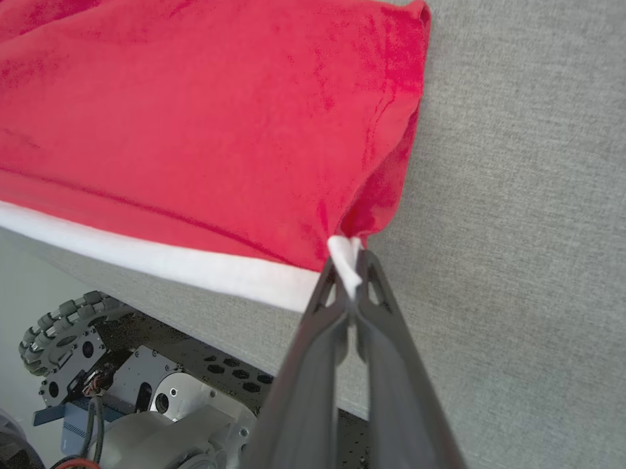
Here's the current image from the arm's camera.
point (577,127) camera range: 13 cm
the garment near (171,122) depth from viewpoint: 19 cm
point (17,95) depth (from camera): 23 cm
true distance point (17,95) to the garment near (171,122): 13 cm
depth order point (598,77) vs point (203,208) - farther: point (203,208)
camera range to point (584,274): 13 cm
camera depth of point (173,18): 19 cm
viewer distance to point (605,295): 13 cm
